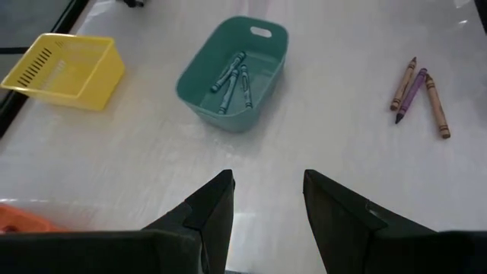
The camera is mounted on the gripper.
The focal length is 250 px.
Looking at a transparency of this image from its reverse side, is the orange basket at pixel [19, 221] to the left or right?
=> right
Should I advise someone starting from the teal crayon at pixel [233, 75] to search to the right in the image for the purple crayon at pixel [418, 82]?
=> yes
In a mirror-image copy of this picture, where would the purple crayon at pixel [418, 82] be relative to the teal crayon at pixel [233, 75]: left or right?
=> left
